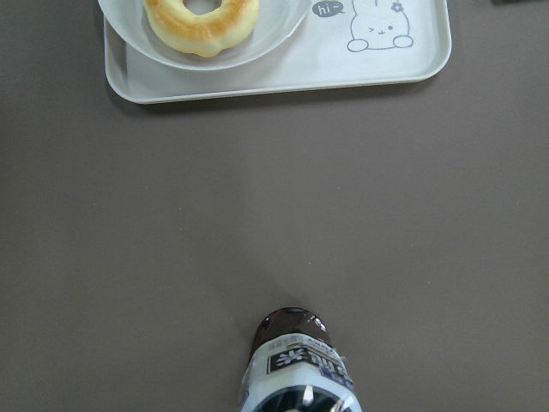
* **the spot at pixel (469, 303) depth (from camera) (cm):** 33.7
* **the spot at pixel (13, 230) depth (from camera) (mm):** 351
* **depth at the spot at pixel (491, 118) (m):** 0.353
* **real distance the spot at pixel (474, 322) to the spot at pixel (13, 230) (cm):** 40.9
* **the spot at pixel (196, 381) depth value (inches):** 13.2
